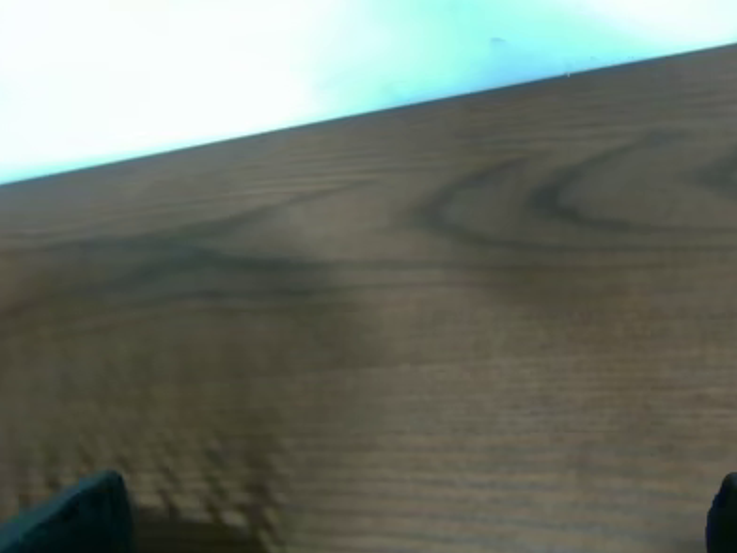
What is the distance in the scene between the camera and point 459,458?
37.3 cm

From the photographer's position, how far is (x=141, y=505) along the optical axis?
1.421ft

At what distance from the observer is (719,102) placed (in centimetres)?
40.2

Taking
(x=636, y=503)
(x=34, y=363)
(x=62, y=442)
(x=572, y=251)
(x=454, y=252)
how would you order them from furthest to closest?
(x=34, y=363)
(x=62, y=442)
(x=454, y=252)
(x=572, y=251)
(x=636, y=503)

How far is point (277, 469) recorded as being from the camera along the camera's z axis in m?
0.410

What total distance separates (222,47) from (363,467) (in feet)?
0.998

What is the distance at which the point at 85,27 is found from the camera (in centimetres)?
42.9

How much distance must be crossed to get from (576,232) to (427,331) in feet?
0.394

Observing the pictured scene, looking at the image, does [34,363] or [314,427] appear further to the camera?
[34,363]

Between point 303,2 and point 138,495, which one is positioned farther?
point 138,495

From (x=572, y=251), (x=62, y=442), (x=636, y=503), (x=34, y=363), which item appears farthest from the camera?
(x=34, y=363)

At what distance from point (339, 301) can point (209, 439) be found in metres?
0.132

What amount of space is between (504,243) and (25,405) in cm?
39.4

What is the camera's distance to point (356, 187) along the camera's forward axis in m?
0.474

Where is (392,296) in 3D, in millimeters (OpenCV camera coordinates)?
(17, 14, 429)

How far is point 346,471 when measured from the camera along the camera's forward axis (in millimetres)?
393

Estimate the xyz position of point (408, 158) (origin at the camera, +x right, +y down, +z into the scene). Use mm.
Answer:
(32, -89, 468)

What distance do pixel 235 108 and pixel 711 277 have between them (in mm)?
371

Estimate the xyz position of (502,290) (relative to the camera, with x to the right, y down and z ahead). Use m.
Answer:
(0.091, 0.010, 0.404)

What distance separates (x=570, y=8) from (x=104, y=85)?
0.345 meters

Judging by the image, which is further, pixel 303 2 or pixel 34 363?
pixel 34 363

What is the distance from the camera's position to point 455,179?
1.466ft

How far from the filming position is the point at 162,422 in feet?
1.484
